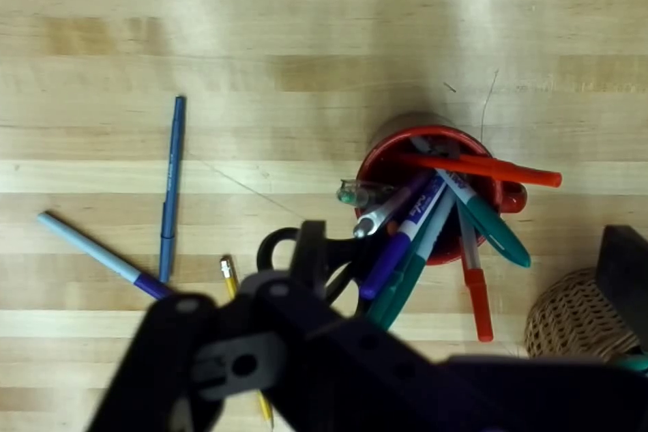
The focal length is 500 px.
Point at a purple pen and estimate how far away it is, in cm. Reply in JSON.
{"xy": [398, 245], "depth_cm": 27.6}
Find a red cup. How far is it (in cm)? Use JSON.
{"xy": [504, 194], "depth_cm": 31.3}
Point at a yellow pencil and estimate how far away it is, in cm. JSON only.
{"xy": [228, 258], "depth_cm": 40.8}
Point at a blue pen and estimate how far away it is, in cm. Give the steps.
Location: (170, 204)
Edges: (164, 282), (178, 96)
Apparent span = √((178 - 164)² + (282 - 96)²) = 187 px
True span ≈ 15.1 cm
Depth = focal length · true span / apparent span = 500 · 15.1 / 187 = 40.4 cm
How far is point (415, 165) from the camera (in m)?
0.33
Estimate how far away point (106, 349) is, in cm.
43.6
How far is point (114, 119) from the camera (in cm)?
37.5
